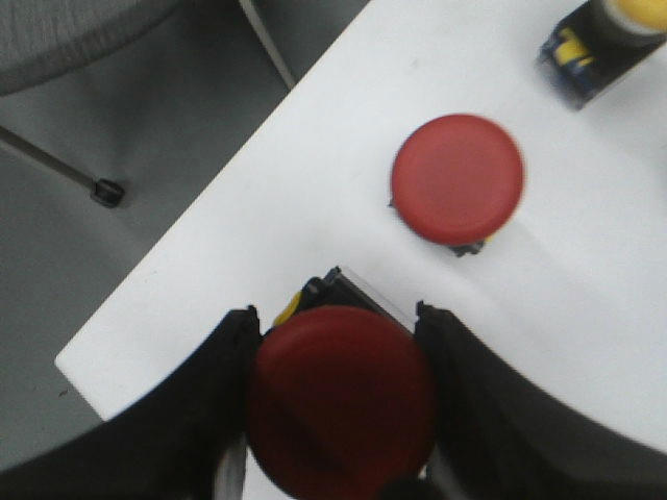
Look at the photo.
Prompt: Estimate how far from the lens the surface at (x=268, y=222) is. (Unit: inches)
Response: around 9.2 in

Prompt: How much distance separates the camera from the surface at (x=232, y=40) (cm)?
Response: around 106.1 cm

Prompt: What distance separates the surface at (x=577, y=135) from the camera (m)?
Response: around 0.215 m

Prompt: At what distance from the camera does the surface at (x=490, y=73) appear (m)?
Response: around 0.223 m

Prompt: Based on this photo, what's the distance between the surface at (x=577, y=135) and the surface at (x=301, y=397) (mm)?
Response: around 172 mm

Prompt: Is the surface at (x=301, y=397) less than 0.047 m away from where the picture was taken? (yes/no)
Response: no

